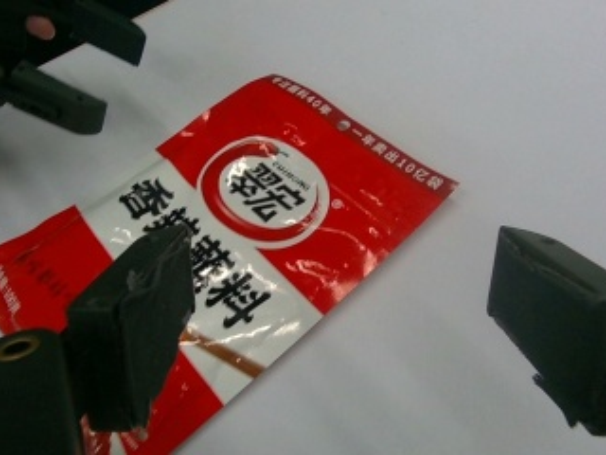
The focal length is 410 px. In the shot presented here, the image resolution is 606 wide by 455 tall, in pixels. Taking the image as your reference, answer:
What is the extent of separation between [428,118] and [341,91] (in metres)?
0.062

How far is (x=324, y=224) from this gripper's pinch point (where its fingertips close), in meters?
0.105

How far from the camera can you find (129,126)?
286 millimetres

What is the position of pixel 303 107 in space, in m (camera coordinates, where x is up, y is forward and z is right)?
(0.078, 0.268, 0.001)

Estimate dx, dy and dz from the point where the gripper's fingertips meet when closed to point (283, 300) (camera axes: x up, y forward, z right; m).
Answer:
(-0.029, 0.087, -0.019)

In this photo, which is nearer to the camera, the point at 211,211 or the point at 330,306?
the point at 330,306

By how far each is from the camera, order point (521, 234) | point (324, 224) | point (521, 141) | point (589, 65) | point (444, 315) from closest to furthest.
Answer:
point (521, 234), point (444, 315), point (324, 224), point (521, 141), point (589, 65)

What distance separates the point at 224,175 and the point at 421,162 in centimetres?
11.7

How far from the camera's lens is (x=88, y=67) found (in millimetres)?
324

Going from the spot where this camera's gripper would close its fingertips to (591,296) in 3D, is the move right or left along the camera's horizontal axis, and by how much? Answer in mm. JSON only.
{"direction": "right", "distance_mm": 39}

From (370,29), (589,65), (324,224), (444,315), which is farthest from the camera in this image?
(370,29)

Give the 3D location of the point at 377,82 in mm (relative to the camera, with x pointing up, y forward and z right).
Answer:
(100, 283, 52)

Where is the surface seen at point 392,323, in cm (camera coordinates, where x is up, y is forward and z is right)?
(-4.5, 19.5, 4.3)

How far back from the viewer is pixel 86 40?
0.243 metres

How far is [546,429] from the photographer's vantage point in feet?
0.544

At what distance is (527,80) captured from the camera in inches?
10.67

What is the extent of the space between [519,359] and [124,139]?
266 millimetres

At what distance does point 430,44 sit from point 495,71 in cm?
5.1

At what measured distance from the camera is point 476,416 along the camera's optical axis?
0.171 metres

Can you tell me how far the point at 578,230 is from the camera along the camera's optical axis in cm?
21.1

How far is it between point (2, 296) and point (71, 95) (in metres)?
0.106

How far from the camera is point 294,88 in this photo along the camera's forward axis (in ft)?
0.914

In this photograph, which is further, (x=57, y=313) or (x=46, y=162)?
(x=46, y=162)

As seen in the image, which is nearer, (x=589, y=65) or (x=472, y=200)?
(x=472, y=200)

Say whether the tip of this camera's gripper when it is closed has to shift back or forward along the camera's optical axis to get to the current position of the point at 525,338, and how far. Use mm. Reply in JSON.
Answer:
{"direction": "back", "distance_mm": 29}

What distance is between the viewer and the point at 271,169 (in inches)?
9.56

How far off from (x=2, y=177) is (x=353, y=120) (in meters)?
0.232
